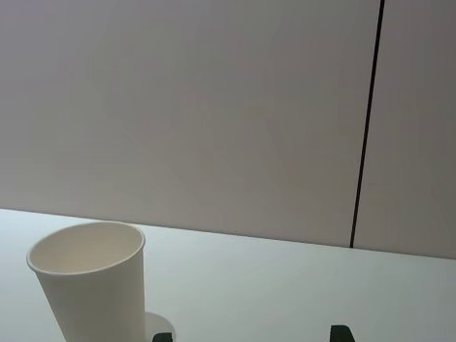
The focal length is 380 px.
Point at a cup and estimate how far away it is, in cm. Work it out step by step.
Location: (94, 291)
Edges: (55, 317), (144, 274)
Size in the image = √((144 - 55)² + (317 - 274)²) = 99 px
Physical size ≈ 7.4 cm
Distance = focal length · physical size / size in the image = 380 · 7.4 / 99 = 28.4 cm
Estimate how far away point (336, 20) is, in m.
0.393
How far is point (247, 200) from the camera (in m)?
0.524
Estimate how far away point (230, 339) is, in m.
0.373
